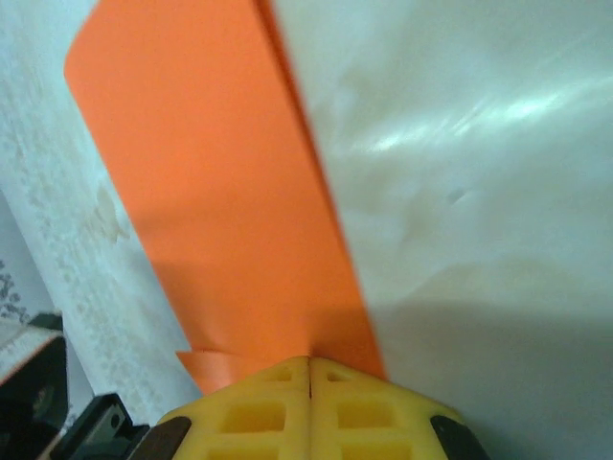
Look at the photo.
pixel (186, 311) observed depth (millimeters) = 148
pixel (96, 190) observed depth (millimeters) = 182
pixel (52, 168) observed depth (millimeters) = 240
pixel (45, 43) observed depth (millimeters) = 159
